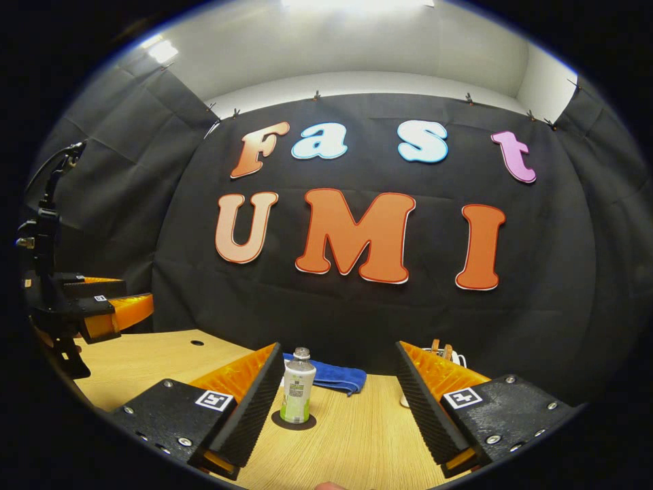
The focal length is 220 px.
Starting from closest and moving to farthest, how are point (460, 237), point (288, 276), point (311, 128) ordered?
point (460, 237) → point (288, 276) → point (311, 128)

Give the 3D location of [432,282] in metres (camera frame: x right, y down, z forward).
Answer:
(0.291, 0.116, 0.536)

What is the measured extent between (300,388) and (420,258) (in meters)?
0.467

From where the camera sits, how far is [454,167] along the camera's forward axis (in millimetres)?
595

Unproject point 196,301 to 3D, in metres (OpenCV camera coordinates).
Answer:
(-0.508, 0.243, 0.713)

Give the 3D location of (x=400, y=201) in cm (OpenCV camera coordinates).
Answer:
(21.8, -14.5, 60.2)

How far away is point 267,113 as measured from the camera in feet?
2.968

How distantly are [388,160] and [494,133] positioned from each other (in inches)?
21.63

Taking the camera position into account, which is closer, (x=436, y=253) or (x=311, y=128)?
(x=436, y=253)

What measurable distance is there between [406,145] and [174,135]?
112.0cm

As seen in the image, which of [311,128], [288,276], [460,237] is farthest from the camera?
[311,128]

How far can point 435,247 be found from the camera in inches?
21.66

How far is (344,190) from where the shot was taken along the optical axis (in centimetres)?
66.6

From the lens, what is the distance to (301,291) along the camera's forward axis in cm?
63.3

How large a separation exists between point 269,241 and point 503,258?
2.427 ft

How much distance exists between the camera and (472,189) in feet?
1.833

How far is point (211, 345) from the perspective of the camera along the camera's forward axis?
0.615 metres

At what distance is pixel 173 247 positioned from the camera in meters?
0.763

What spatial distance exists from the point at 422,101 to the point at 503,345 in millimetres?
1152

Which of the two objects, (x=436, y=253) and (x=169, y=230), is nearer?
(x=436, y=253)

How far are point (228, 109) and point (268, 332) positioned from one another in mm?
1516

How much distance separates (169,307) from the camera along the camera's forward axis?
0.699 m
